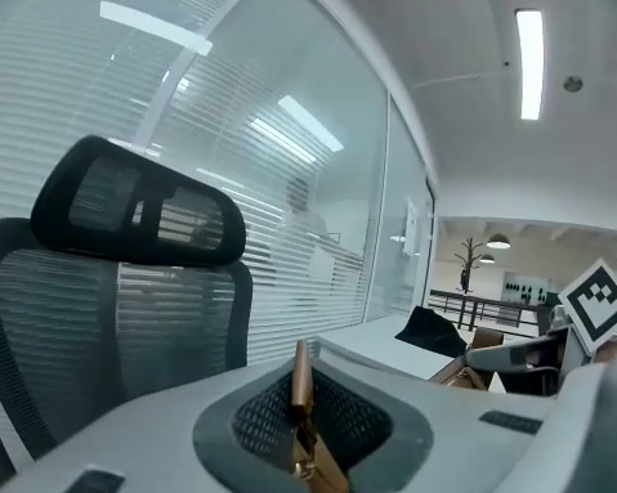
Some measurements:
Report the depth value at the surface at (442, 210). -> The camera is 266.2 centimetres from the surface at (442, 210).
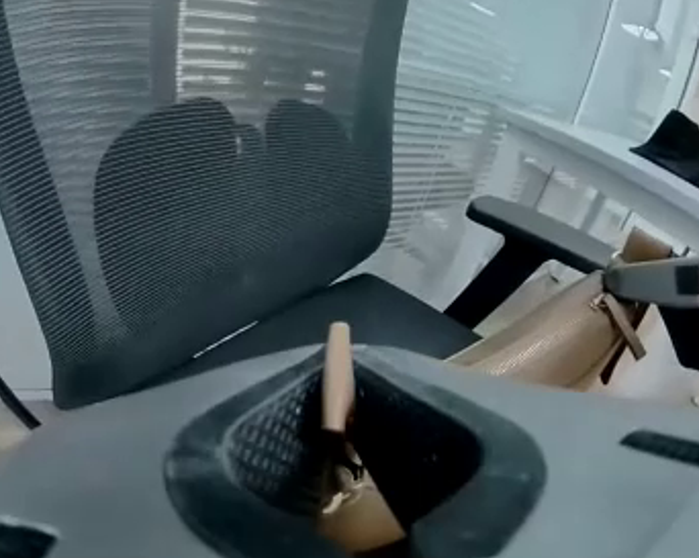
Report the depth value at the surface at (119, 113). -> The camera is 18.1 centimetres from the surface at (119, 113).
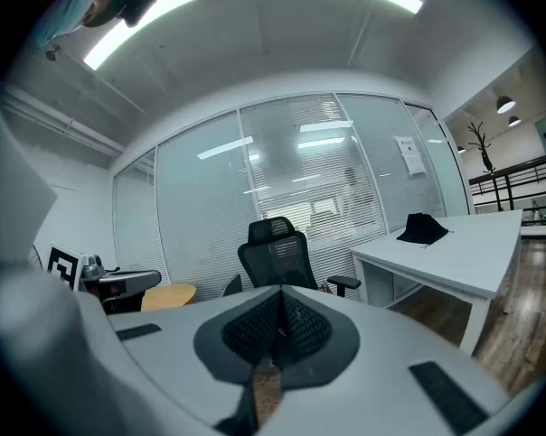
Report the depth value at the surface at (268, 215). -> The camera is 112.4 centimetres from the surface at (268, 215).
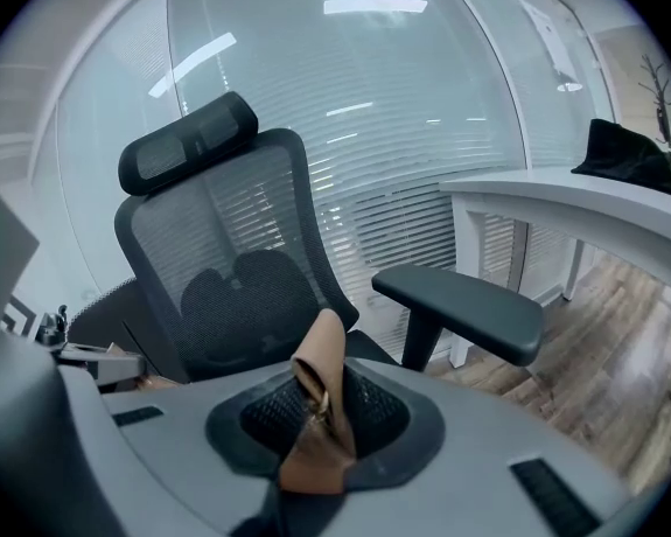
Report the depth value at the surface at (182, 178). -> The camera is 31.6 centimetres from the surface at (182, 178).
